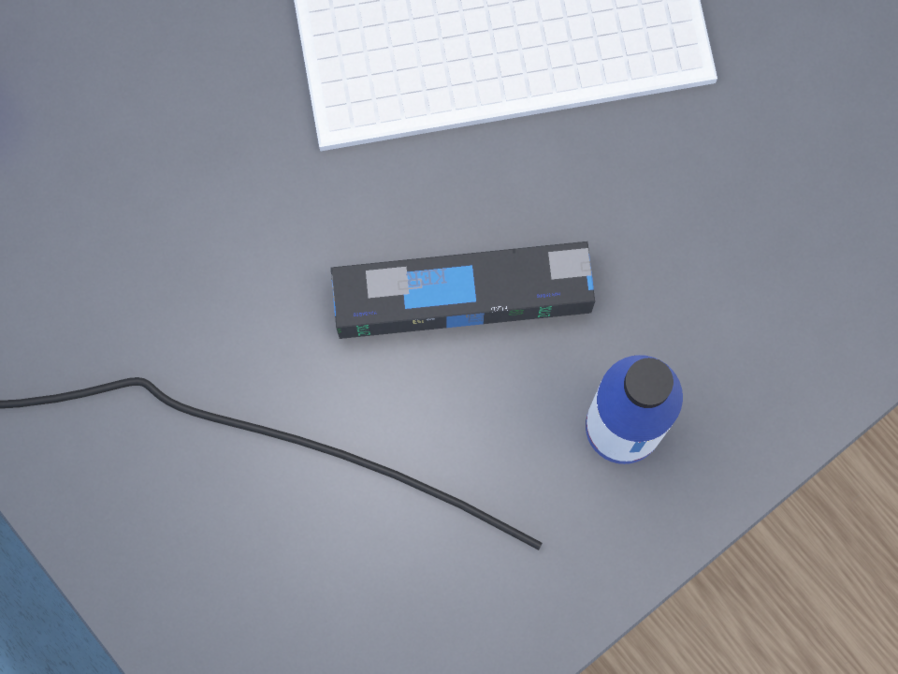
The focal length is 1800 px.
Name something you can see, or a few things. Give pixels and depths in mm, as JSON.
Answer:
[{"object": "keyboard", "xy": [488, 60], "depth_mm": 1344}]

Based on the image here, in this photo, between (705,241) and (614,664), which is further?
(614,664)

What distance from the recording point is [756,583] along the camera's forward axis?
2.218 metres

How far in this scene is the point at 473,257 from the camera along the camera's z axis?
128.9 cm

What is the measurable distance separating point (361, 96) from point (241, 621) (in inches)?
15.45

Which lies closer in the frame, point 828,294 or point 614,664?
point 828,294

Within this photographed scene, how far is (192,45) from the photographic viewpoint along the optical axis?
1365 mm

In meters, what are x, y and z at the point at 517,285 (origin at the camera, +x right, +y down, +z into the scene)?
(0.049, -0.036, 1.285)

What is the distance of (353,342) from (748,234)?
303 millimetres

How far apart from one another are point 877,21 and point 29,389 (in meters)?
0.691

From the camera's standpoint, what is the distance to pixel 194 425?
1304 millimetres

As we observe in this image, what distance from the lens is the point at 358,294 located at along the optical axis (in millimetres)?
1284

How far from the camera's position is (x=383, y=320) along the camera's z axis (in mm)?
1280

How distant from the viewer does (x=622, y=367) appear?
46.08 inches

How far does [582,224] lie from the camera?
133.5cm

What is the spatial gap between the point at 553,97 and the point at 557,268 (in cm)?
13.9

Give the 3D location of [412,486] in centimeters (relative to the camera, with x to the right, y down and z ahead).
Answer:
(-2.6, 10.7, 129.0)
